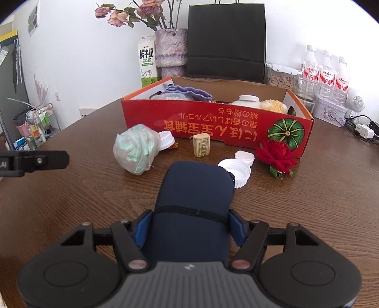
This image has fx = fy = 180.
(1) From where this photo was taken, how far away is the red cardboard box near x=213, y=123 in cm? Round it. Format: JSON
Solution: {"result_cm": 27}
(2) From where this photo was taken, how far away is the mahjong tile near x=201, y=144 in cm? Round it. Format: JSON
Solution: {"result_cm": 25}
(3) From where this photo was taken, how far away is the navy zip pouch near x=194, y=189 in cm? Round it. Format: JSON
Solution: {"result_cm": 14}
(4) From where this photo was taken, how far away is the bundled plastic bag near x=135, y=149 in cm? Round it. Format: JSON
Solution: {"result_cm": 21}
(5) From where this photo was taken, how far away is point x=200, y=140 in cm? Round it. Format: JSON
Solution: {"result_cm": 25}
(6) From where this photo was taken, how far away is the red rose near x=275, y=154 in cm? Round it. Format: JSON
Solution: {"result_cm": 21}
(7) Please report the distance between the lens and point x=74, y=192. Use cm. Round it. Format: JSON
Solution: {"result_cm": 21}
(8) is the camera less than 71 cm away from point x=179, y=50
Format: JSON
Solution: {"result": true}
